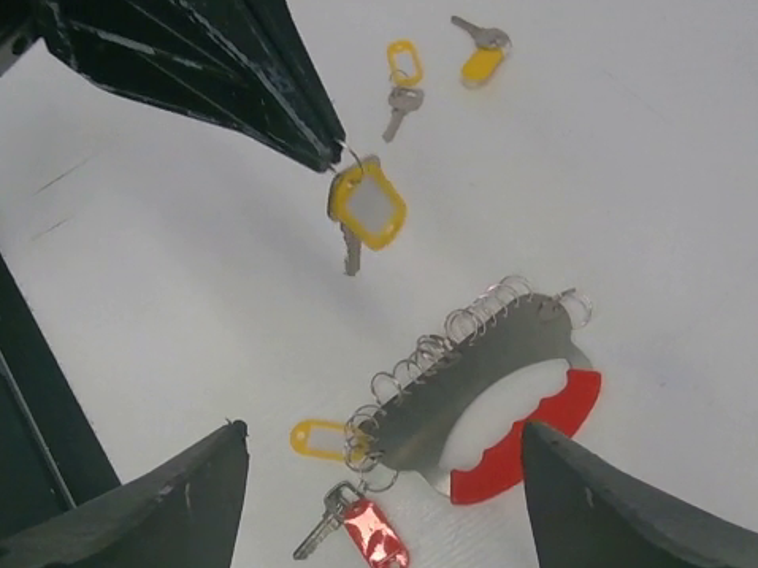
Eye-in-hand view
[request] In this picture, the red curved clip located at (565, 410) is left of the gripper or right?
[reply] right
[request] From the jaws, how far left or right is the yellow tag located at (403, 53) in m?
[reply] right: 0.013 m
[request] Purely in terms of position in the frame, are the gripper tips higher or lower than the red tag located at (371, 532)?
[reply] higher
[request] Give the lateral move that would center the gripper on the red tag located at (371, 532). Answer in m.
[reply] left: 0.008 m
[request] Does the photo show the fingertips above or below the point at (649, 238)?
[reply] below
